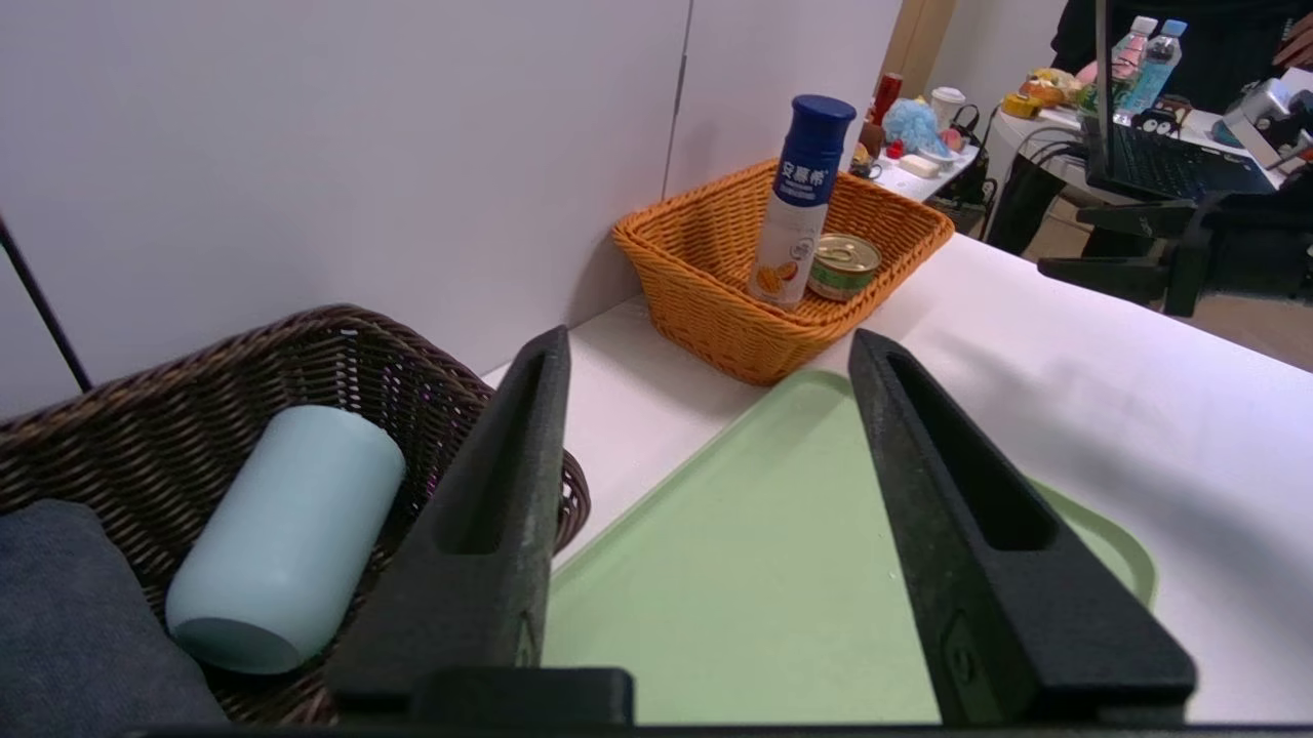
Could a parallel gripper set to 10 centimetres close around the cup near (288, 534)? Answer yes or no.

yes

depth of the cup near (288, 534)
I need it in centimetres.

28.0

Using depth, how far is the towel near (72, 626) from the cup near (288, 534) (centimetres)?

7.4

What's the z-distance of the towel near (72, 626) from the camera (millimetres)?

240

